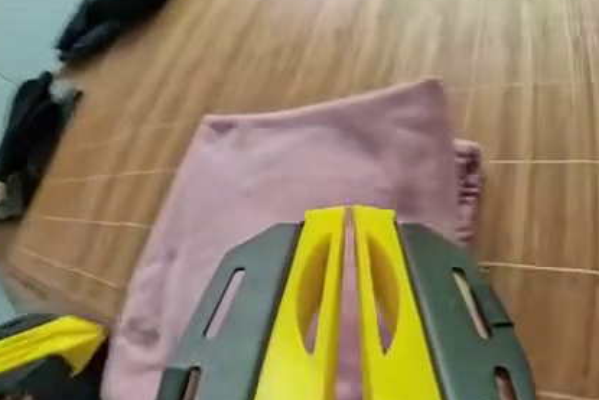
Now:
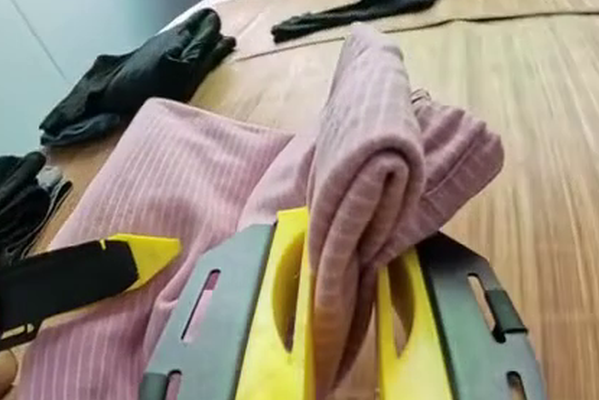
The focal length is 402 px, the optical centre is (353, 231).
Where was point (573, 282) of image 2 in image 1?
[456, 126]
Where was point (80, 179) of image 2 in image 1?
[89, 87]
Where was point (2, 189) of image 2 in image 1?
[23, 109]
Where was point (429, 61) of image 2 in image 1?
out of view
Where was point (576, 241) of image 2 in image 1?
[472, 83]
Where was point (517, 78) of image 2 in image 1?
out of view
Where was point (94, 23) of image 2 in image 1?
out of view
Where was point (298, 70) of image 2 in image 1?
out of view
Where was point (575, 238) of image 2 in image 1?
[472, 80]
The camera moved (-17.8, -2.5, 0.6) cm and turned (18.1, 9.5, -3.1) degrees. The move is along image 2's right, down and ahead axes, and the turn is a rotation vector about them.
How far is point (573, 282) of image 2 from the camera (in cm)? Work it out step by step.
Same point in image 1: (456, 126)
Lens distortion: too large to triangulate
Depth by eye ≈ 35.1 cm
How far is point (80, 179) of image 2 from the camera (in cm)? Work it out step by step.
Same point in image 1: (89, 87)
Lens distortion: too large to triangulate
Depth by eye ≈ 85.3 cm
